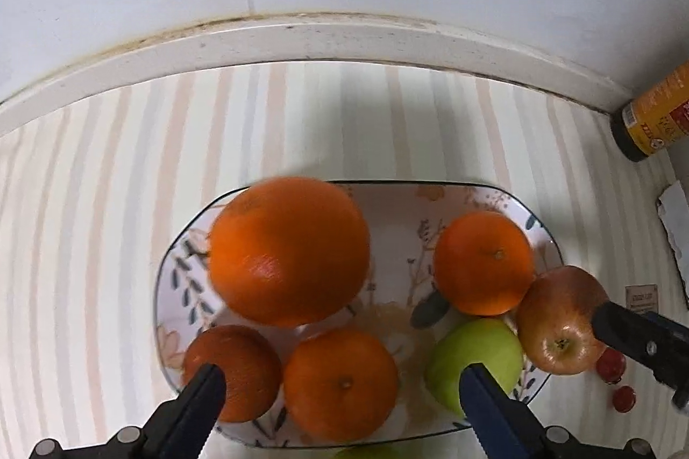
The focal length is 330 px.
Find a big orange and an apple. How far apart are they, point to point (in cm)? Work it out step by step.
Big orange: pixel (289, 251), depth ≈ 13.5 cm
Apple: pixel (556, 318), depth ≈ 14.5 cm
Offset across the image ≈ 13.8 cm
Depth offset = 14.5 − 13.5 = 1.0 cm
Straight-line distance = √(offset across the image² + depth offset²) = √(13.8² + 1.0²) = 13.8 cm
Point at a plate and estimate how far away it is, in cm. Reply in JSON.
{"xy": [177, 265], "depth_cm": 18.2}
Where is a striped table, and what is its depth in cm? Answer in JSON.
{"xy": [70, 243], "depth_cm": 20.0}
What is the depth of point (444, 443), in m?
0.204
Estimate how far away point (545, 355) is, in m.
0.151
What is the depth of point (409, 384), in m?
0.199
